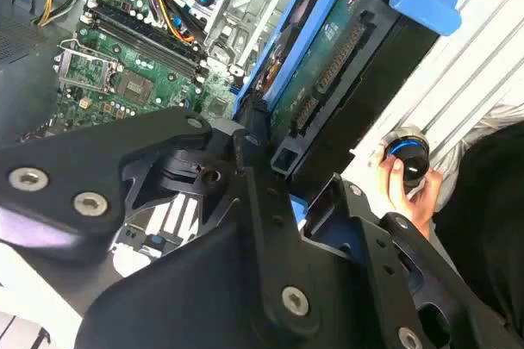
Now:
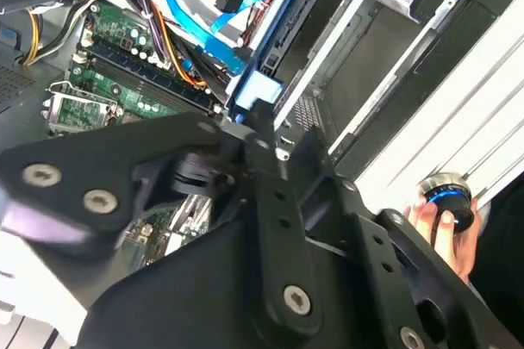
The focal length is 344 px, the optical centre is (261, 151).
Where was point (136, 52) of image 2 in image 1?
[134, 13]
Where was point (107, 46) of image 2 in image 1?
[109, 8]
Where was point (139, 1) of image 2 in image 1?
out of view
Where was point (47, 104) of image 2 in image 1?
[58, 59]
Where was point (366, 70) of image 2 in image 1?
hidden
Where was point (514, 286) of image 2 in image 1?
[476, 239]
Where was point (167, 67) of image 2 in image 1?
[160, 26]
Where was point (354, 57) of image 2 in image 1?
hidden
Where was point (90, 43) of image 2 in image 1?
[95, 5]
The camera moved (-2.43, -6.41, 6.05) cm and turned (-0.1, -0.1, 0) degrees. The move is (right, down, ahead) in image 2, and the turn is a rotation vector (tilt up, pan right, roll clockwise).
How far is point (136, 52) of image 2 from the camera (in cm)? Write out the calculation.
Same point in image 1: (134, 13)
Lens distortion: small
Without the rotation = (134, 13) rotated by (0.1, 0.1, 0) degrees = (135, 12)
Disparity in y = 12 - 52 = -40 px
Pixels from centre = 12 - 151 = -139 px
Depth = (focal length × move down - pixels from centre × move ahead) / disparity = (344 × (-6.41) - (-139) × 6.05) / (-40) = (-2205.04 - (-840.95)) / (-40) = -1364.09 / (-40) = 34.1 cm
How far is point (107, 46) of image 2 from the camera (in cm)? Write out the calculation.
Same point in image 1: (109, 8)
Lens distortion: small
Without the rotation = (109, 8) rotated by (0.1, 0.1, 0) degrees = (110, 7)
Disparity in y = 7 - 46 = -39 px
Pixels from centre = 7 - 151 = -144 px
Depth = (focal length × move down - pixels from centre × move ahead) / disparity = (344 × (-6.41) - (-144) × 6.05) / (-39) = (-2205.04 - (-871.2)) / (-39) = -1333.84 / (-39) = 34.2 cm
